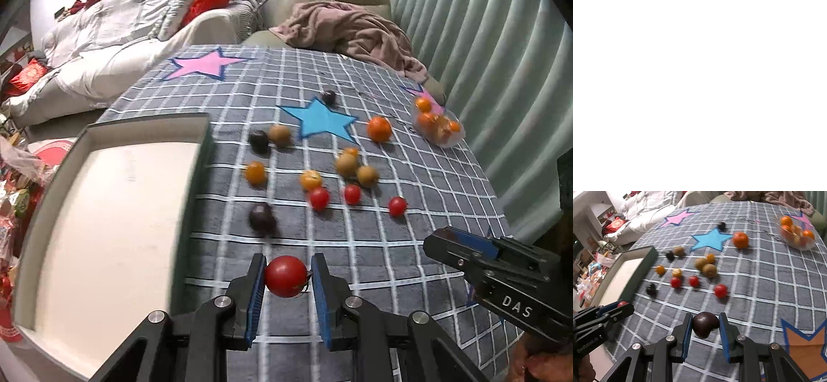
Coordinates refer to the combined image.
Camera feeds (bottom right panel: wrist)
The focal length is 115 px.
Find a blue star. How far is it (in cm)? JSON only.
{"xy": [711, 240], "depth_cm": 28.8}
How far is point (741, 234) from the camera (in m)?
0.224
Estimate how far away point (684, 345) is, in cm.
6.9
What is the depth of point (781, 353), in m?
0.052
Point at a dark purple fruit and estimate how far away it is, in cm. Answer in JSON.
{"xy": [705, 324], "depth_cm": 10.6}
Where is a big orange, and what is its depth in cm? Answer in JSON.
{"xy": [740, 240], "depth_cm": 22.3}
